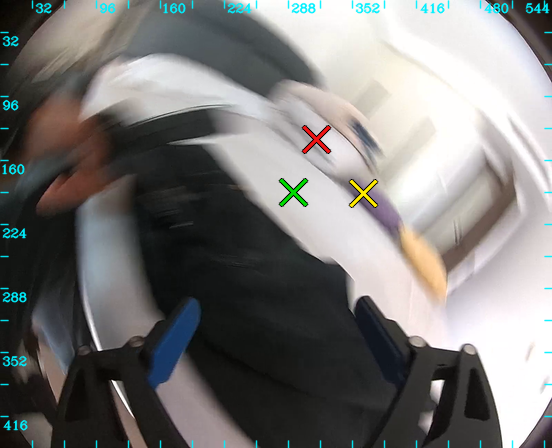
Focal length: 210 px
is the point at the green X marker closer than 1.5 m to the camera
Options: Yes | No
Yes
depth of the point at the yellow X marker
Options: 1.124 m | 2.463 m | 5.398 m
1.124 m
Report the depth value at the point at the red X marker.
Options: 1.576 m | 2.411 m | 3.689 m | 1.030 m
1.030 m
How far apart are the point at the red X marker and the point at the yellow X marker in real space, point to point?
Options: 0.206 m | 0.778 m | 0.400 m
0.400 m
